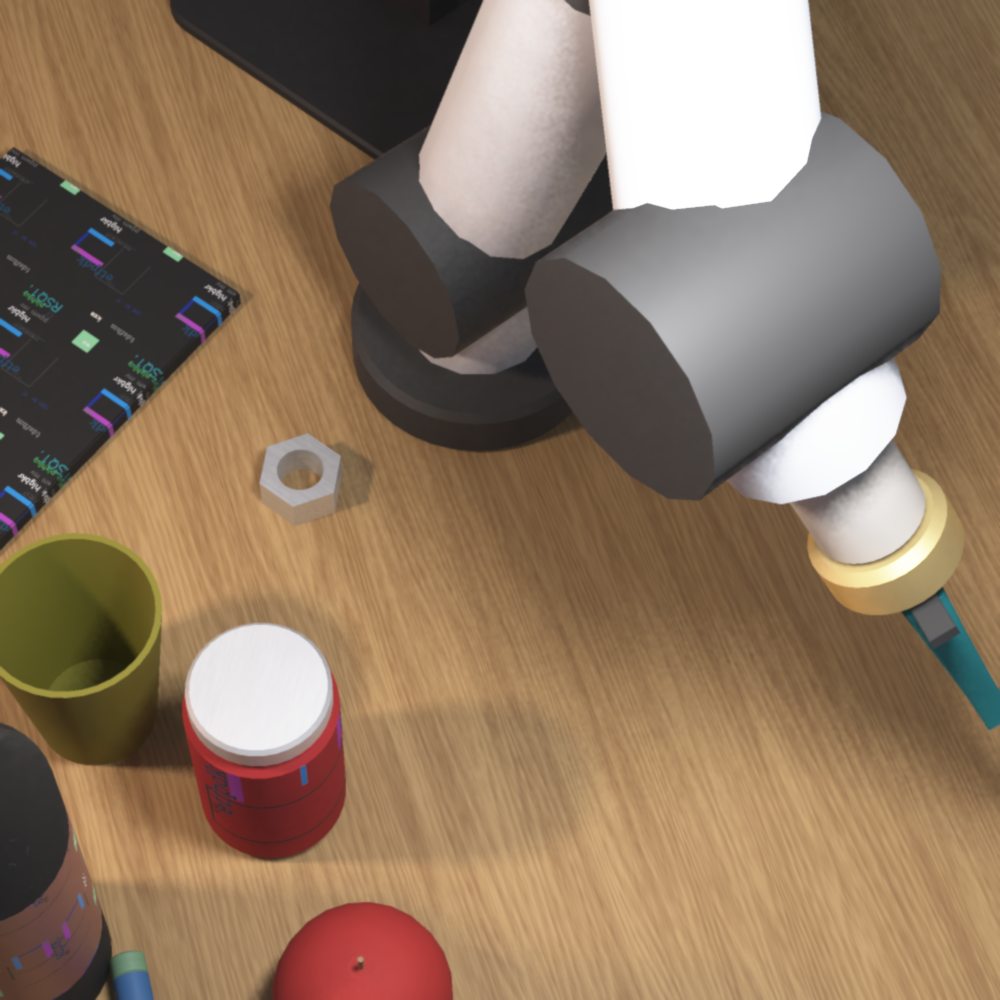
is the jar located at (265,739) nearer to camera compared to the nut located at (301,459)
Yes
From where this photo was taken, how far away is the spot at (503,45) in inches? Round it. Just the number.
37
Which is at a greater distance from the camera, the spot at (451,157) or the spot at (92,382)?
spot at (92,382)
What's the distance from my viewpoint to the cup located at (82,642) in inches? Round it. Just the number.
45
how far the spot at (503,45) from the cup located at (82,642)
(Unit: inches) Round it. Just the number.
15
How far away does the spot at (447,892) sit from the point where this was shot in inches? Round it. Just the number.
43
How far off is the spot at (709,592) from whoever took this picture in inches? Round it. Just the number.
46
